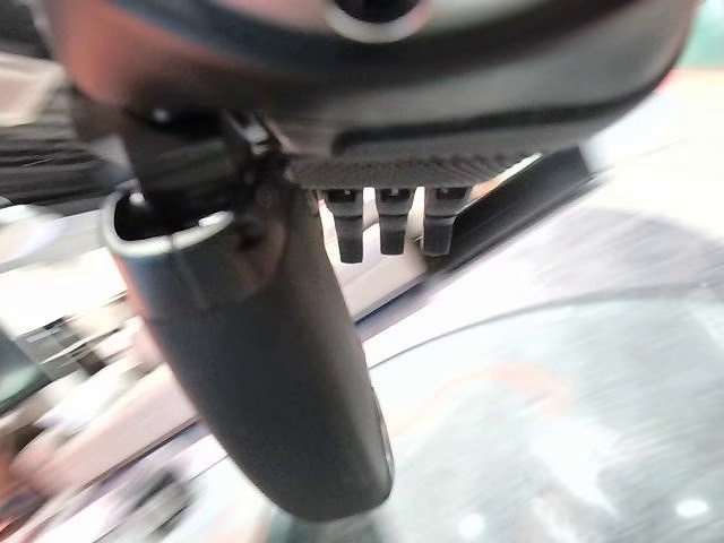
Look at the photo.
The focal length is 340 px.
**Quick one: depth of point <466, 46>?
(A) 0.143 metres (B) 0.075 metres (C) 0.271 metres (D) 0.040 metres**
(D)

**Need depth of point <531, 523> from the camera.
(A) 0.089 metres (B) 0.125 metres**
(B)

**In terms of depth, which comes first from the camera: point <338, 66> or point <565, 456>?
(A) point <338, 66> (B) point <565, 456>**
(A)

